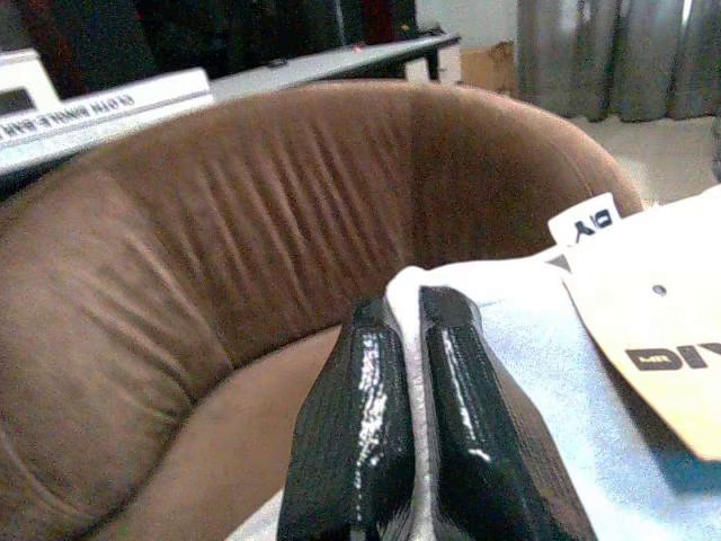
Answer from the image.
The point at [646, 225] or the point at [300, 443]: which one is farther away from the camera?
Of the two, the point at [646, 225] and the point at [300, 443], the farther is the point at [646, 225].

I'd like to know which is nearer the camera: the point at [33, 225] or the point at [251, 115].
Between the point at [33, 225] and the point at [251, 115], the one closer to the camera is the point at [33, 225].

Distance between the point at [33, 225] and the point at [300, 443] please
The actual distance between the point at [33, 225] and the point at [300, 443] is close to 61.2 cm.

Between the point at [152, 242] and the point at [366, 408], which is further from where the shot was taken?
Of the two, the point at [366, 408] and the point at [152, 242], the farther is the point at [152, 242].

